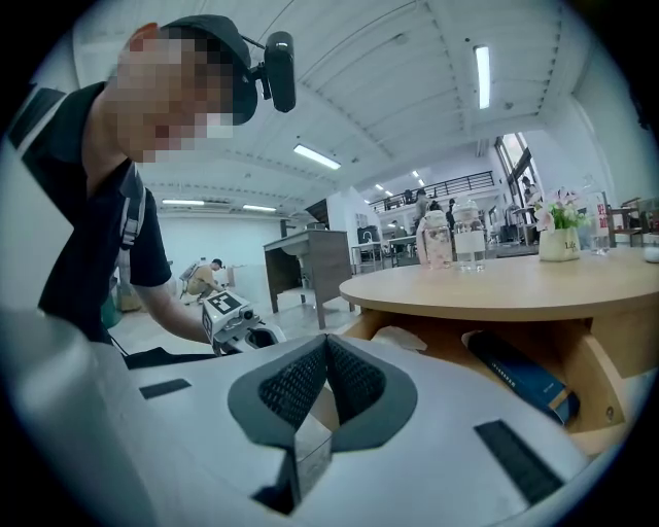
From the viewpoint of this photo, the spot at x=204, y=189 is 12 ft away.
The straight-line distance between the spot at x=240, y=247 and the spot at x=216, y=143 is 12 ft.
Of the spot at x=267, y=126 and the spot at x=264, y=160, the one nearer the lens is the spot at x=267, y=126.
